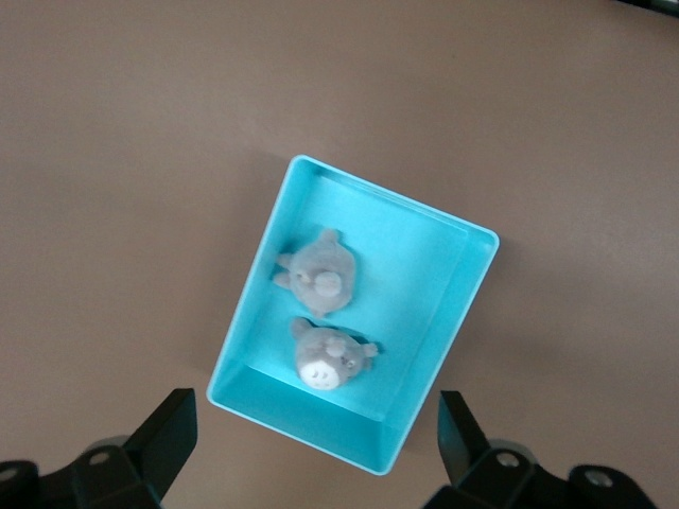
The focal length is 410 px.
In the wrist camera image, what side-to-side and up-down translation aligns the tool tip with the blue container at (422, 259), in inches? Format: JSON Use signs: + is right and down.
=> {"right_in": 4.6, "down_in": -1.1}
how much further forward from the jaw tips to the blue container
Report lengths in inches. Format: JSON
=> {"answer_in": 15.4}
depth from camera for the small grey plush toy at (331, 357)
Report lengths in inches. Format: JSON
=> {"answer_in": 19.7}
